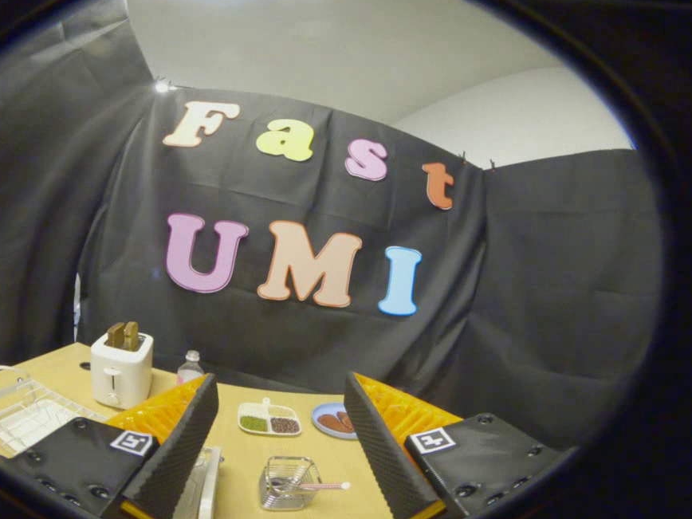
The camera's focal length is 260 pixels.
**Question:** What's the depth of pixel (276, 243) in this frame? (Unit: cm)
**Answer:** 88 cm

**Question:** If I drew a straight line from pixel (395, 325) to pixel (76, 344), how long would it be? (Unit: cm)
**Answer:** 117 cm

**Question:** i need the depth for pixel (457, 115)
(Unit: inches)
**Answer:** 68 in

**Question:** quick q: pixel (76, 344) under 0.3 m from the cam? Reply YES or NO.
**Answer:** NO

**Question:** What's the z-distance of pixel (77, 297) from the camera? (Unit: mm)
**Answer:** 551 mm

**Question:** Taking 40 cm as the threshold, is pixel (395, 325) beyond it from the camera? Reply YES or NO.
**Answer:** YES

